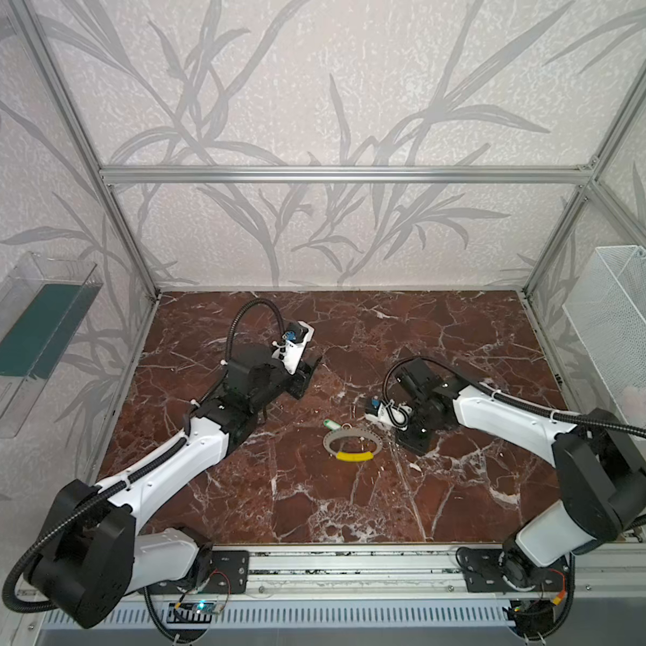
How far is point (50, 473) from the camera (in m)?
0.828
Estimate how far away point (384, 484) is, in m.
0.867
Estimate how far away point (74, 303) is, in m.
0.701
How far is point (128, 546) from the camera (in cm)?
43.0
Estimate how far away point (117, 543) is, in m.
0.408
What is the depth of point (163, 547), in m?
0.567
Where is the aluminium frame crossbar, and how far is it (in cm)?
(111, 174), 95.1 cm
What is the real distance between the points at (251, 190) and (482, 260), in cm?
71.6
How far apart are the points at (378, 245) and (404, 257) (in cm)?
9.6
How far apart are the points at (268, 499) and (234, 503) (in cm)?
7.2
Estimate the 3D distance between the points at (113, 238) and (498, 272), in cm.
113.3
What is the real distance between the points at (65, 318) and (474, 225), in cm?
100.3
